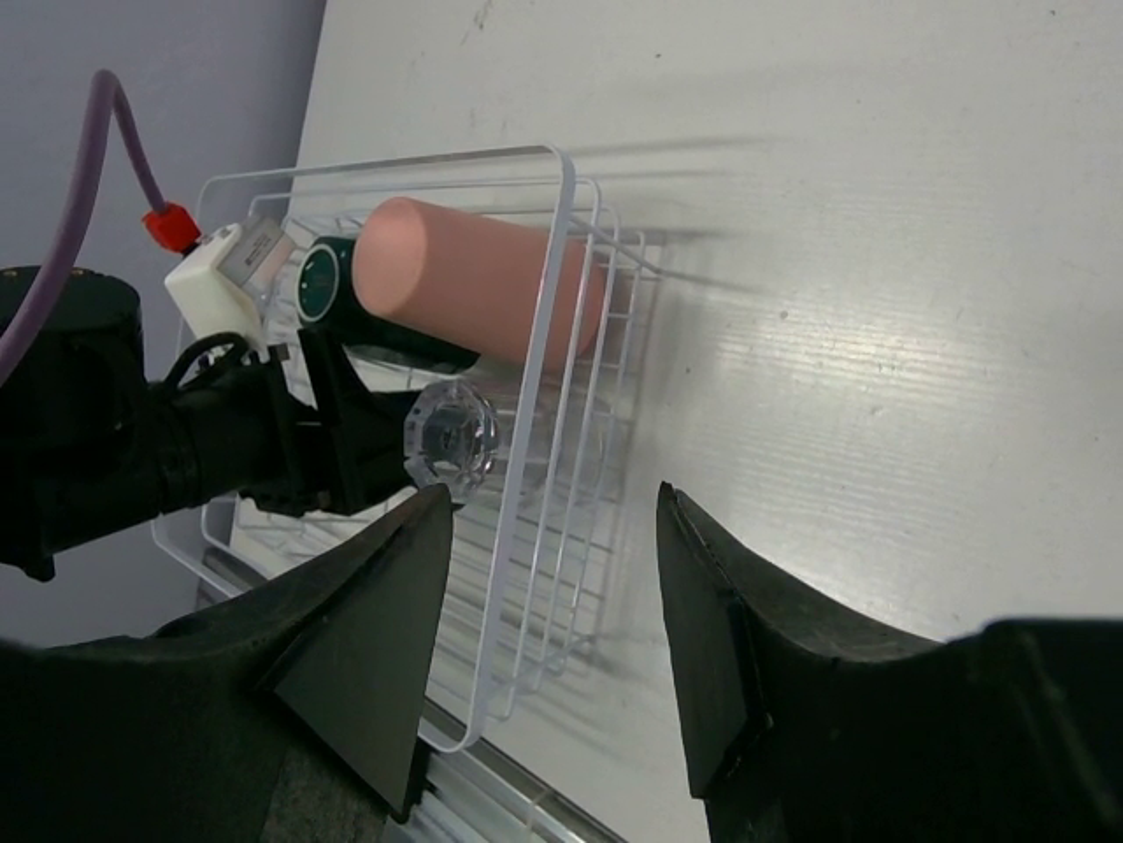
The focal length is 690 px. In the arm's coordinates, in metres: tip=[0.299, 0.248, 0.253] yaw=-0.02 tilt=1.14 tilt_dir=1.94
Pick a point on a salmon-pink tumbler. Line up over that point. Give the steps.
Salmon-pink tumbler: pixel (450, 273)
Where the gripper would land: (880, 502)
Error right in the image ≈ -0.157 m
Error up in the image ≈ 0.112 m
Image right, in the arm's axes = (cos(yaw), sin(yaw)) = (cos(-0.02), sin(-0.02)) = (1.000, -0.020)
Image up, in the arm's axes = (-sin(yaw), cos(yaw)) = (0.020, 1.000)
Move = error right × image right + error up × image up = -0.157 × (1.000, -0.020) + 0.112 × (0.020, 1.000) = (-0.155, 0.115) m
Goal = tip + move = (0.299, 0.248) + (-0.155, 0.115) = (0.144, 0.363) m
Distance to move = √((-0.155)² + 0.115²) = 0.193 m
Lined up to begin with (within 0.02 m)? 0.193 ≥ 0.02, so no
